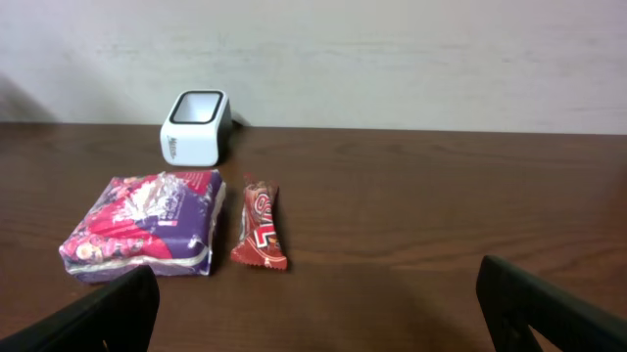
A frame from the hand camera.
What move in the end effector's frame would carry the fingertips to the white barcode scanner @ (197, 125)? left by 16.7 centimeters / down by 5.5 centimeters / forward by 37.7 centimeters
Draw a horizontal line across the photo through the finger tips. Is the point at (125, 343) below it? yep
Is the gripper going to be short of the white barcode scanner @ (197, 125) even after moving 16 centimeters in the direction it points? yep
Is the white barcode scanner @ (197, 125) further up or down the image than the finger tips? up
